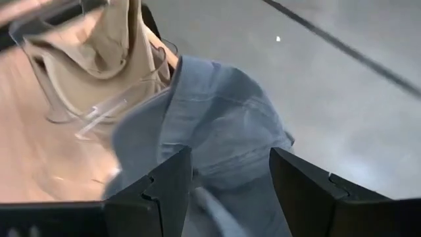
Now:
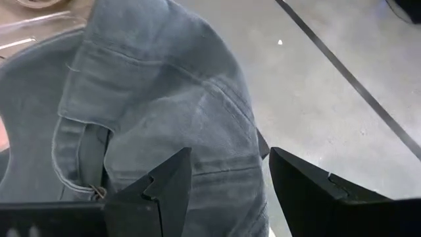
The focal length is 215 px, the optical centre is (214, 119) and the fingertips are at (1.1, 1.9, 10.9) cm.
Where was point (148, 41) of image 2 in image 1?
[206, 88]
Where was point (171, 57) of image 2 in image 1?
[218, 92]
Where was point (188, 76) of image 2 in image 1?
[231, 101]
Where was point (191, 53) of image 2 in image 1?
[230, 87]
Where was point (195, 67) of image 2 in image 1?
[233, 94]
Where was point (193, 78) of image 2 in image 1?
[234, 101]
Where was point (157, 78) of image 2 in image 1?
[211, 106]
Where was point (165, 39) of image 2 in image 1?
[214, 84]
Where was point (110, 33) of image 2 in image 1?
[187, 90]
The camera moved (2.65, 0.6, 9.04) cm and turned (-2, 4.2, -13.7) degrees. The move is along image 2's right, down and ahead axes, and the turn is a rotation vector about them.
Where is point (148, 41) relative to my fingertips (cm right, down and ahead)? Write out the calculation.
Match in image 1: (206, 88)
Lens distortion: small
With the camera's turn undone = (206, 88) rotated by (2, -4.2, 13.7) degrees = (199, 77)
Shift in x = 199 - 148 = 51 px
Pixels from centre = 199 - 214 = -15 px
Depth = (focal length * move right - pixels from centre * move ahead) / shift = (215 * 2.65 - (-15) * 9.04) / 51 = (569.75 - (-135.6)) / 51 = 705.35 / 51 = 13.8 cm
Right of the camera = (x - centre x) * depth / focal length = (148 - 214) * 13.8 / 215 = -4.2 cm
Down from the camera = (y - centre y) * depth / focal length = (41 - 119) * 13.8 / 215 = -5.0 cm
Offset = (right, down, depth) - fingertips = (-4.2, -5.0, 13.8) - (1.1, 1.9, 10.9) = (-5.3, -6.9, 2.9) cm
Is that point where the fingertips would close? no
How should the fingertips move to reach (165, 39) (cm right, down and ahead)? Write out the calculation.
Match in image 1: (214, 84)
Lens distortion: small
With the camera's turn undone = (214, 84) rotated by (2, -4.2, 13.7) degrees = (208, 75)
Shift in x = 208 - 165 = 43 px
Pixels from centre = 208 - 214 = -6 px
Depth = (focal length * move right - pixels from centre * move ahead) / shift = (215 * 2.65 - (-6) * 9.04) / 43 = (569.75 - (-54.24)) / 43 = 623.99 / 43 = 14.5 cm
Right of the camera = (x - centre x) * depth / focal length = (165 - 214) * 14.5 / 215 = -3.3 cm
Down from the camera = (y - centre y) * depth / focal length = (39 - 119) * 14.5 / 215 = -5.4 cm
Offset = (right, down, depth) - fingertips = (-3.3, -5.4, 14.5) - (1.1, 1.9, 10.9) = (-4.4, -7.3, 3.6) cm
Is that point where the fingertips would close? no
